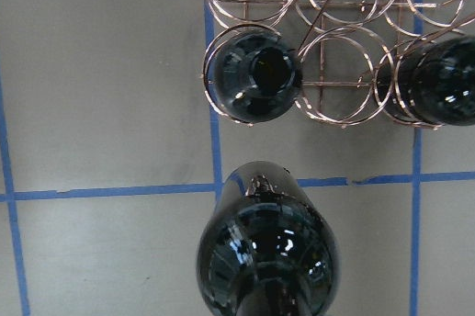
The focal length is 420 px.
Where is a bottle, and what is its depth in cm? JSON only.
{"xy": [458, 81], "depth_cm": 32.5}
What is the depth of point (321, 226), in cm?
20.6
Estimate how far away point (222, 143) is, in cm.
49.5
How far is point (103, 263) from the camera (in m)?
0.514
